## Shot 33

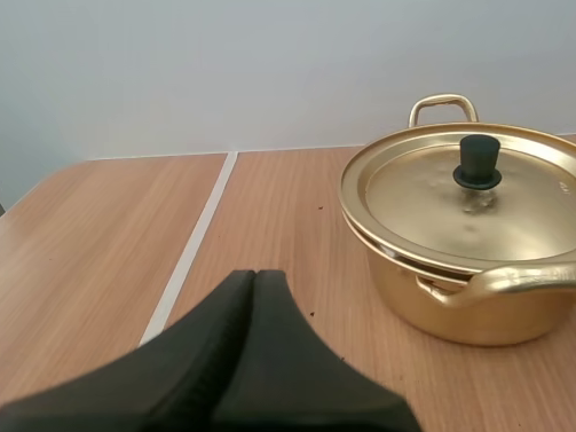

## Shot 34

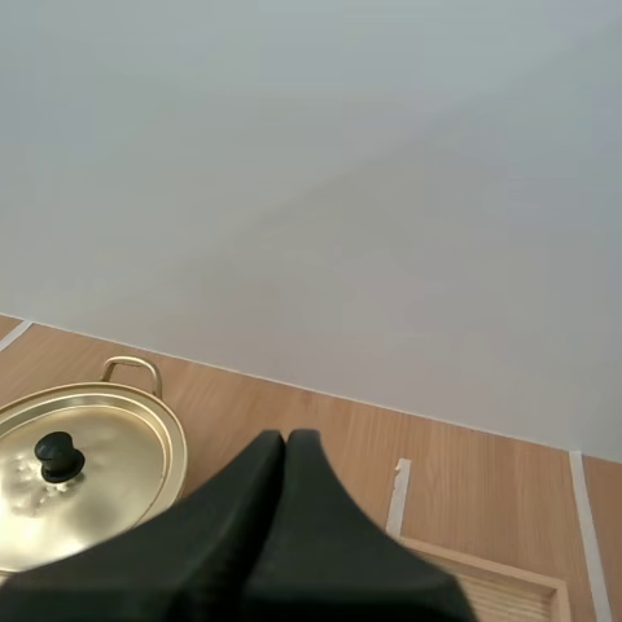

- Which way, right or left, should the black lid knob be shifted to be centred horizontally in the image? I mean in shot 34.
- Right.
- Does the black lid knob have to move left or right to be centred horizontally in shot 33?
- Left.
